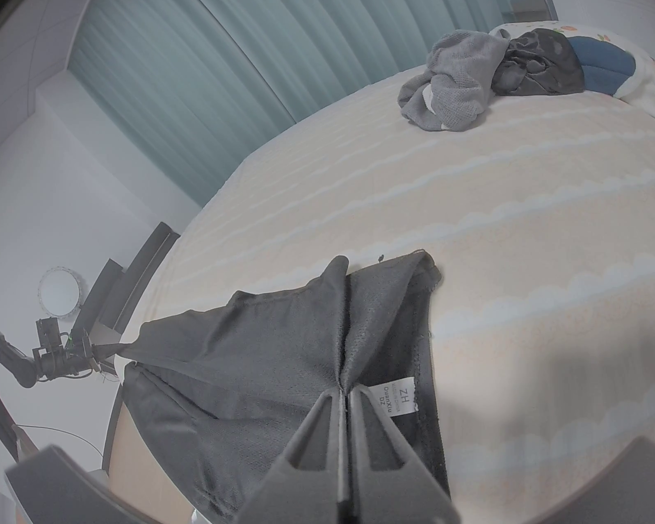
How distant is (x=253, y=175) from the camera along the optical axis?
2.426 feet

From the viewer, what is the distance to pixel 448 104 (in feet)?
0.699

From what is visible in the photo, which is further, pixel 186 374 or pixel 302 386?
pixel 186 374

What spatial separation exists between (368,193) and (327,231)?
0.219 ft

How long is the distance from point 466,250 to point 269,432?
0.186m

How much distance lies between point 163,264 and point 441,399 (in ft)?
3.521

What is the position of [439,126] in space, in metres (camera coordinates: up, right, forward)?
(0.191, 0.152, 0.245)

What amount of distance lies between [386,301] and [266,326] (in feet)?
0.372

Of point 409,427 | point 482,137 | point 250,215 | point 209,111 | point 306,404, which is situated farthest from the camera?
point 209,111

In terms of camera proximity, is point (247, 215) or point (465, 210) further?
point (247, 215)

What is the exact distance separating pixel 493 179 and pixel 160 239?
2.590 m

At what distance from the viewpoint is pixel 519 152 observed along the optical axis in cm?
15.3

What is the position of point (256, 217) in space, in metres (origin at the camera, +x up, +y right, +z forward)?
(0.089, -0.141, 0.408)

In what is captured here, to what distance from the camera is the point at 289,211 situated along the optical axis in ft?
1.085

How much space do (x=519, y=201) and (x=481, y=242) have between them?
54 millimetres

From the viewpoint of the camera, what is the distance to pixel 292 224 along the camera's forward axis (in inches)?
11.73

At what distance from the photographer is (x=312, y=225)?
265mm

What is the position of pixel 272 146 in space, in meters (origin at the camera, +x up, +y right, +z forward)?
(0.589, -0.280, 1.005)

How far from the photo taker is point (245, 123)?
150.7 centimetres

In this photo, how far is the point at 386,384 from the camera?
0.105 m

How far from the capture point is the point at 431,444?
0.253 feet

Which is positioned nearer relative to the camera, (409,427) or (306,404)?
(409,427)

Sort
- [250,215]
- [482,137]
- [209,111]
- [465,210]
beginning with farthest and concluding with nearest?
1. [209,111]
2. [250,215]
3. [482,137]
4. [465,210]
